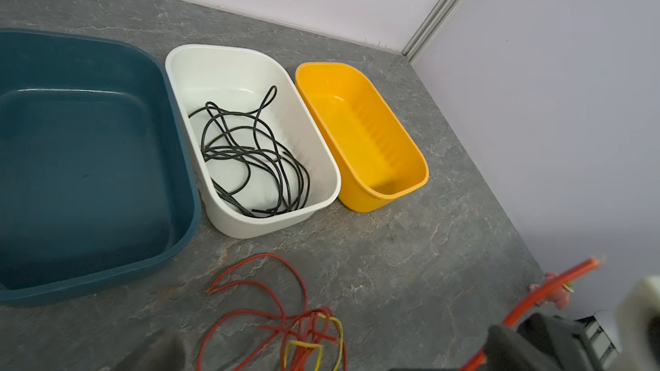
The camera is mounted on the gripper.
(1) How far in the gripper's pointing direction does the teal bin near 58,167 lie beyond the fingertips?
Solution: Around 0.213 metres
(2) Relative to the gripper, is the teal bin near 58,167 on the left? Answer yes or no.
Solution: Yes
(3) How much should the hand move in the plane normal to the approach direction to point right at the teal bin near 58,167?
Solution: 0.259 metres left and 0.044 metres down
